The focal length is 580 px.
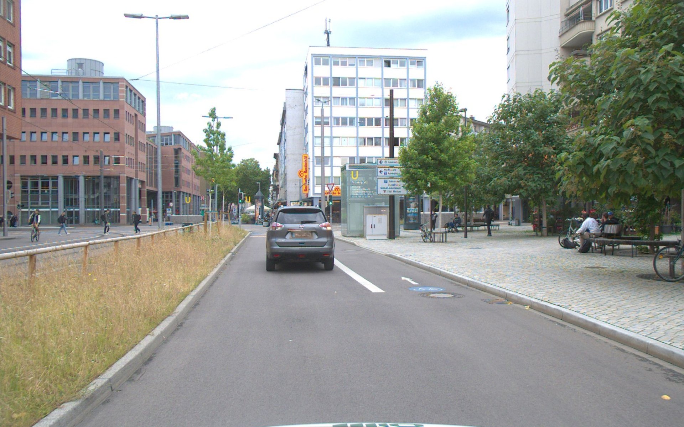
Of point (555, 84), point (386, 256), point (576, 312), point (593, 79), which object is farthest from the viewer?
point (386, 256)

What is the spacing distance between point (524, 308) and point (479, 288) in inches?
97.1

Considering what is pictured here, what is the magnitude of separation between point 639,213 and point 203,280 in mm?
14039

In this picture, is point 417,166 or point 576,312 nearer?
point 576,312

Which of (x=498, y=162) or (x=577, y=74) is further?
(x=498, y=162)

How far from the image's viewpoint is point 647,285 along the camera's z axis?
11132 mm

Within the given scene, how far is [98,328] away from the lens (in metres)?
6.59

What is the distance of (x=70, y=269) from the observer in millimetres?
10622

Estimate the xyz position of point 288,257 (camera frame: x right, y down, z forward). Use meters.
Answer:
(-1.48, 1.12, 14.26)

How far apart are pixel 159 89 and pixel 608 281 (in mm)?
17194

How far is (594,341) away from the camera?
7.05m

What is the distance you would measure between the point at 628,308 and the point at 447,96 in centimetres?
2155

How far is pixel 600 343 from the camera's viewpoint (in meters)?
6.92

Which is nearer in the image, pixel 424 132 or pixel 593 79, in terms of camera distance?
pixel 593 79

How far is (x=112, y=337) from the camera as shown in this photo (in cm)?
601

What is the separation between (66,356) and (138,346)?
99 cm

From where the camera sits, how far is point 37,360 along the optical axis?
5067mm

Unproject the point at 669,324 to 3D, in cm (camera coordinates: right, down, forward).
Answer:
(415, 141, 741)

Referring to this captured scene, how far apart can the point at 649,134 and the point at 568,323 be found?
15.1 feet

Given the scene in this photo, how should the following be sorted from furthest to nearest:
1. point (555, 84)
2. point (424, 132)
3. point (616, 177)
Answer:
point (424, 132), point (555, 84), point (616, 177)

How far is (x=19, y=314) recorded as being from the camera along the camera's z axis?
22.0ft

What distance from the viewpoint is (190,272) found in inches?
499

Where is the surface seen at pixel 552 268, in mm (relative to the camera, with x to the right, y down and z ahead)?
(5364, 1465, 15079)
